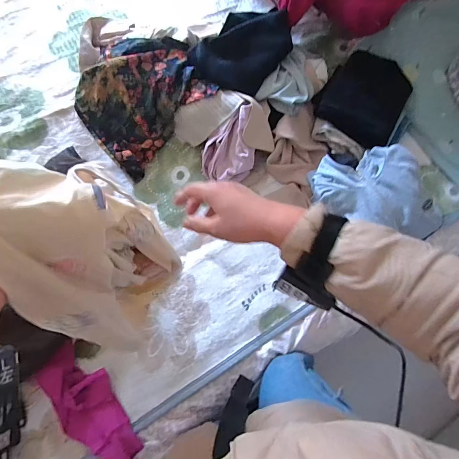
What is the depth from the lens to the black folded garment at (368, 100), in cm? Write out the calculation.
Edges: (394, 60), (344, 134)
True size parallel to the image plane ≈ 27.9 cm
Size in the image = √((394 - 344)² + (134 - 60)²) = 89 px
Focal length ≈ 330 px
Depth = focal length · true size / size in the image = 330 · 27.9 / 89 = 103.4 cm
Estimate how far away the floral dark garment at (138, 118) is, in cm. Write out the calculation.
Edges: (92, 136), (189, 46)
True size parallel to the image plane ≈ 38.6 cm
Size in the image = √((189 - 92)² + (136 - 46)²) = 132 px
Depth = focal length · true size / size in the image = 330 · 38.6 / 132 = 96.5 cm
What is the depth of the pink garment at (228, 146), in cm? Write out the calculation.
Edges: (240, 104), (240, 182)
True size parallel to the image plane ≈ 22.6 cm
Size in the image = 182 - 104 = 78 px
Depth = focal length · true size / size in the image = 330 · 22.6 / 78 = 95.6 cm
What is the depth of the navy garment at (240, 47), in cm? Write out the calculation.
Edges: (189, 52), (291, 51)
True size parallel to the image plane ≈ 30.1 cm
Size in the image = √((291 - 189)² + (52 - 51)²) = 102 px
Depth = focal length · true size / size in the image = 330 · 30.1 / 102 = 97.4 cm
